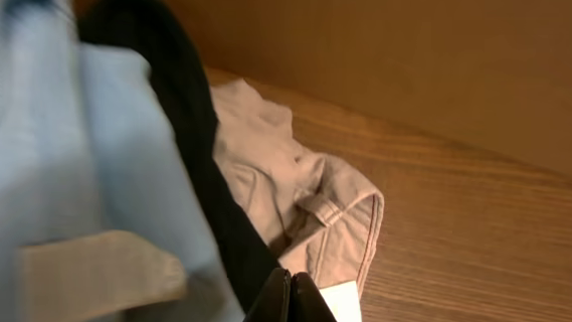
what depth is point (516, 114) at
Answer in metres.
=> About 0.265 m.
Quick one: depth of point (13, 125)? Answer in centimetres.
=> Roughly 11.1 cm.
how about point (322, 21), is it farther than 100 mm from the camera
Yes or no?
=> Yes.
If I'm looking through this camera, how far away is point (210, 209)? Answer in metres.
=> Around 0.156 m.
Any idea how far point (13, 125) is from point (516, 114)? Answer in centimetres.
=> 32.2 cm or so.
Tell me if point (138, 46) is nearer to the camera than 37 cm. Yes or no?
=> Yes.
